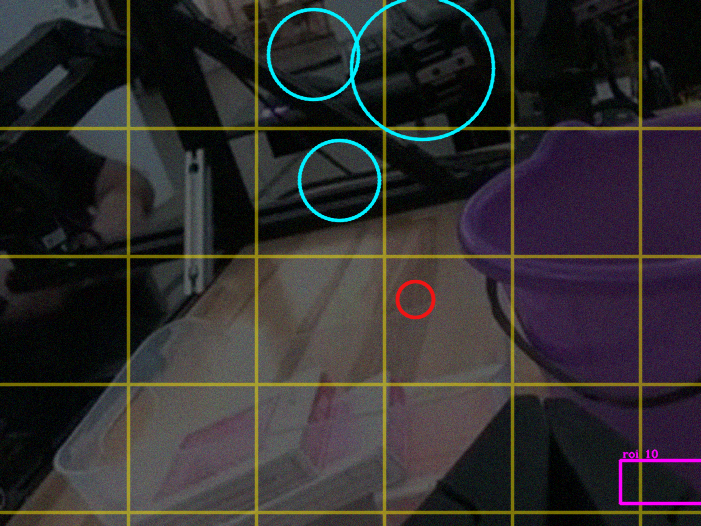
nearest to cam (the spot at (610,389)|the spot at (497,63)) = spot at (610,389)
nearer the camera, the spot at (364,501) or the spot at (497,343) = spot at (364,501)
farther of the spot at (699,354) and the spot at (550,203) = spot at (550,203)
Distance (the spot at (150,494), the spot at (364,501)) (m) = 0.089
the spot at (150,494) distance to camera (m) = 0.322
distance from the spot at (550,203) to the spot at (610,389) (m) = 0.117
